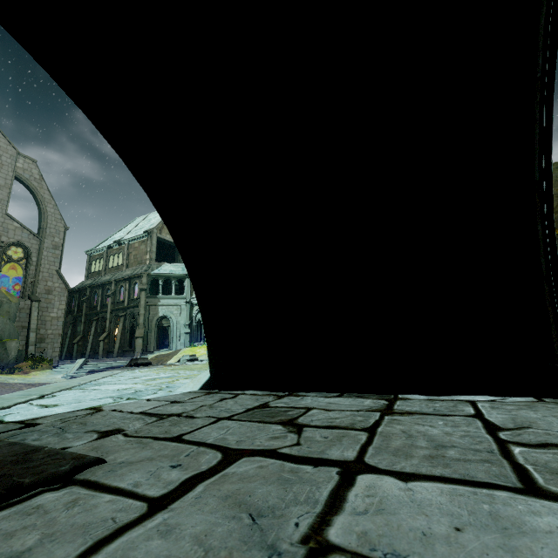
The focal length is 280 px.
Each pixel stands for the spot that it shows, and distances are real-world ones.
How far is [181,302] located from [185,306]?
0.74m

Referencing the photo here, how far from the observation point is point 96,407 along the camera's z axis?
9.74ft

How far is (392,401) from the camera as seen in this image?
253 centimetres

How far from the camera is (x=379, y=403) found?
8.09 feet

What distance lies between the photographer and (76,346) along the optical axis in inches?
1309

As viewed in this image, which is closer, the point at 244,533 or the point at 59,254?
the point at 244,533

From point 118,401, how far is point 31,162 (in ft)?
118

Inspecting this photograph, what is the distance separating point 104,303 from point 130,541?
127ft

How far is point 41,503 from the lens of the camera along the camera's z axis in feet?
3.43

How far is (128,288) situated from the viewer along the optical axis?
31953 mm

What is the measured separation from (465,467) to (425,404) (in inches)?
51.7

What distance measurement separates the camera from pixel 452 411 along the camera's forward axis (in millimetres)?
2037

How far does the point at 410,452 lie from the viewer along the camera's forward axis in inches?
53.2

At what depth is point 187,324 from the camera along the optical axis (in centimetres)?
3083

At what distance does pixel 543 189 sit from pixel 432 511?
2638 mm

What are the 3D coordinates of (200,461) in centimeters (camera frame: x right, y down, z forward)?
(-39, 90, 137)

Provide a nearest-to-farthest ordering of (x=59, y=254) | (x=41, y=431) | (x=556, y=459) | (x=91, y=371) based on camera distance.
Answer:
(x=556, y=459)
(x=41, y=431)
(x=91, y=371)
(x=59, y=254)

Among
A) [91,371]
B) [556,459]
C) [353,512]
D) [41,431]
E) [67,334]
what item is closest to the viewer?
[353,512]

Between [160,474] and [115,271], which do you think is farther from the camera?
[115,271]

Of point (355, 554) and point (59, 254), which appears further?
point (59, 254)

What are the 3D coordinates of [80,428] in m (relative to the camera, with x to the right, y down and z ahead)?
(-1.50, 1.13, 2.11)

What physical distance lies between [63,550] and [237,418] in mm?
1458

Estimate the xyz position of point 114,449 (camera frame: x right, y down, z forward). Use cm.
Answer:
(-94, 98, 160)
